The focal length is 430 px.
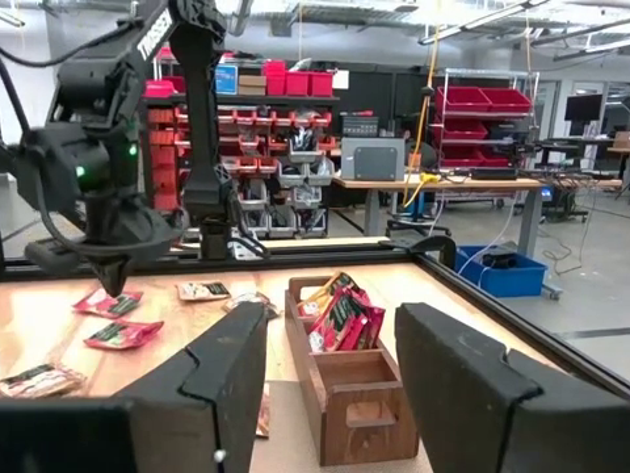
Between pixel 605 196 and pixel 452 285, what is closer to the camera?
pixel 452 285

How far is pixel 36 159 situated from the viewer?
360mm

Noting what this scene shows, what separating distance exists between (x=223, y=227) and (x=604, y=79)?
5953mm

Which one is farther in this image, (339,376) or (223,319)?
(339,376)

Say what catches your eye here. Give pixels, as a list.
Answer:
- sachet [110,305]

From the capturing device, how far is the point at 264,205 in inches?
80.26

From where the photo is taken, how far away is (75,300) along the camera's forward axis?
0.601 metres

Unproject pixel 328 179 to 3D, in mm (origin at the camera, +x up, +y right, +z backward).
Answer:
(282, 64, -2109)

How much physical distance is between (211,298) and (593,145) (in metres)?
4.887

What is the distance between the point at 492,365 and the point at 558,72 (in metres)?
6.012

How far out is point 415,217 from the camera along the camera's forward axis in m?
3.405

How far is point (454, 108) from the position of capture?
11.715 ft

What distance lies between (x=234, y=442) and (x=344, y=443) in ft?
0.976

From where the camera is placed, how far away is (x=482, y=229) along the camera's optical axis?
12.742ft

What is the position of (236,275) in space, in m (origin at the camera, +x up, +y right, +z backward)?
(-0.067, -0.136, -0.729)

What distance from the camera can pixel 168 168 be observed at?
2.308 m

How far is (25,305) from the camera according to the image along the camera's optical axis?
0.579m

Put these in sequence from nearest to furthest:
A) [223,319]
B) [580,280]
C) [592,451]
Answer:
[592,451] → [223,319] → [580,280]
